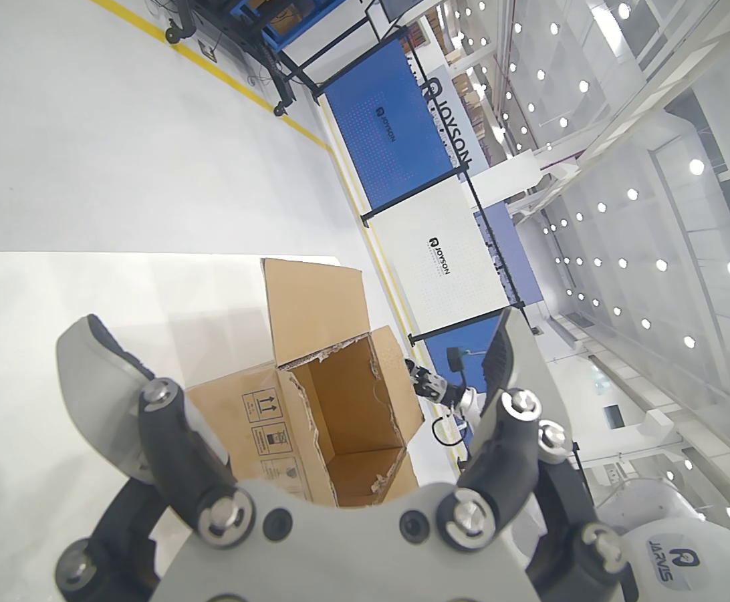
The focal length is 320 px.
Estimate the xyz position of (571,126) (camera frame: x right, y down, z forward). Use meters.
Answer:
(3.420, -2.878, 5.258)

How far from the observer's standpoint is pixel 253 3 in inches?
81.63

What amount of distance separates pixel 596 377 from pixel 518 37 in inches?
240.81

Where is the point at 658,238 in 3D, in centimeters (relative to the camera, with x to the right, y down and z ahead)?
(446.9, -95.4, 484.0)

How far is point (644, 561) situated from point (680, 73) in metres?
5.041

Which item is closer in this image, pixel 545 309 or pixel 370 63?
pixel 370 63

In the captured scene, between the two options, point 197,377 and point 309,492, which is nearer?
point 309,492

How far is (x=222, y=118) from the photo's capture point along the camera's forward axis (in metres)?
1.775

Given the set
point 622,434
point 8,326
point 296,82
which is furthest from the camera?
point 622,434

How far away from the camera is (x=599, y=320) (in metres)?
6.511

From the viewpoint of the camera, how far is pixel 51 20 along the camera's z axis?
3.240 ft

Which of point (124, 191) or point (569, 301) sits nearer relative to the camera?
point (124, 191)

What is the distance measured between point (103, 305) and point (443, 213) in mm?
3078

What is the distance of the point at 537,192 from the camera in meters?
5.889

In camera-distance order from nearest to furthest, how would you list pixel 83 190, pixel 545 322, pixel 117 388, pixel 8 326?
pixel 117 388, pixel 8 326, pixel 83 190, pixel 545 322

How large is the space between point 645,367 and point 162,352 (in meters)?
7.752

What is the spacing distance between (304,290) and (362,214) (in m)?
3.147

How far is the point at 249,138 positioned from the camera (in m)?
1.970

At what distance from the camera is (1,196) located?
2.391 ft

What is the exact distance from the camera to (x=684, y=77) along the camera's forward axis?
342.5 cm

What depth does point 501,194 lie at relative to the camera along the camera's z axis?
4.715 metres

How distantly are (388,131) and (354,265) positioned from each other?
1491 millimetres

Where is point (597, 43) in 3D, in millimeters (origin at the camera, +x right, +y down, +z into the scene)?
(2868, -3171, 3777)
